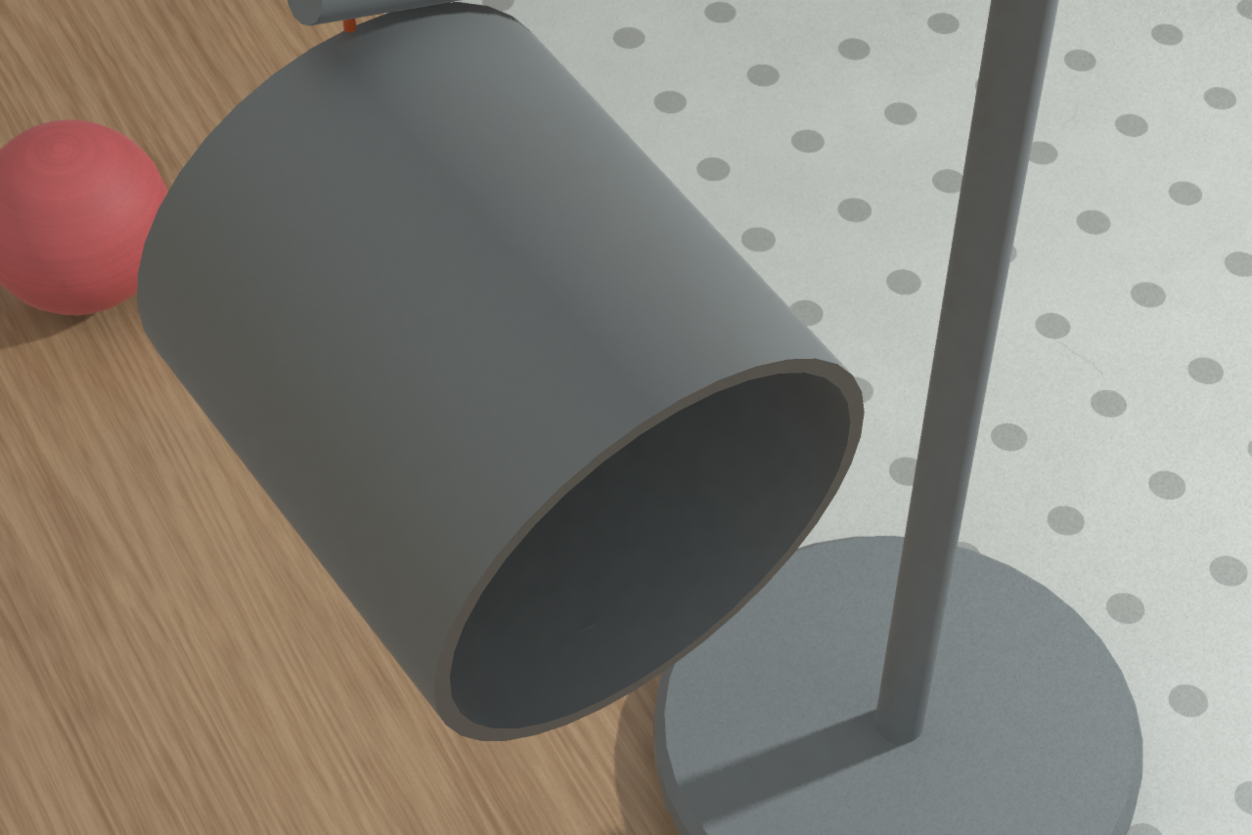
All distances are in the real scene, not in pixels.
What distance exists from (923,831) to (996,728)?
4.2cm

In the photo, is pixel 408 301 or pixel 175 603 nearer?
pixel 408 301

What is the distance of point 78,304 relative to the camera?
0.866 meters

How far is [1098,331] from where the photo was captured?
0.898m

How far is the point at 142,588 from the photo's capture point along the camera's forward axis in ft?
2.698

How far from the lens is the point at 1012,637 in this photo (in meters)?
0.799

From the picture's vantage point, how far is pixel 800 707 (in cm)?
78.2

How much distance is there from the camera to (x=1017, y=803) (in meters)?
0.762

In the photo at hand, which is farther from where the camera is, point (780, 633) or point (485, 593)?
point (780, 633)

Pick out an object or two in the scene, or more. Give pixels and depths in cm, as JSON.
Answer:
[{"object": "mug", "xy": [487, 361], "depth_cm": 41.0}]

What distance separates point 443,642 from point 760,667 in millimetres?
386

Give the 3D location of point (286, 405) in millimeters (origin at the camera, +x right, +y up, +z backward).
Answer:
(-54, 2, -429)

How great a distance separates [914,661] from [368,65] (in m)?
0.351

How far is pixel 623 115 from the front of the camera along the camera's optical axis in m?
0.961

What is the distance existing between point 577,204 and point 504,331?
0.090 ft

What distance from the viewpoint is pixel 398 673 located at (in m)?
0.804

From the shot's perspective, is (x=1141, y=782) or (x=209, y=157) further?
(x=1141, y=782)

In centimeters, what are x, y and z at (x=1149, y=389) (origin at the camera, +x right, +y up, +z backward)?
(17.1, 0.9, -88.2)
